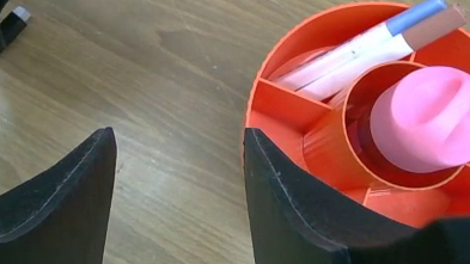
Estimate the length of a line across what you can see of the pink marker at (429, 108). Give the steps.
Actual size ~ 4.1 cm
Edge pixels: (421, 69), (442, 168)
Size in pixels = sqrt((442 - 421)**2 + (168 - 69)**2) = 101 px
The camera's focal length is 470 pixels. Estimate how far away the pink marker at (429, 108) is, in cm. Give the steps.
Distance = focal length * actual size / size in pixels = 470 * 4.1 / 101 = 19.1 cm
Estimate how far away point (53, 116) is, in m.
0.357
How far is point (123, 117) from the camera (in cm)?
35.4
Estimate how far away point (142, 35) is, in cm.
37.5
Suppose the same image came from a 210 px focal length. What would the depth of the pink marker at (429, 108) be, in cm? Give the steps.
Distance = focal length * actual size / size in pixels = 210 * 4.1 / 101 = 8.5 cm
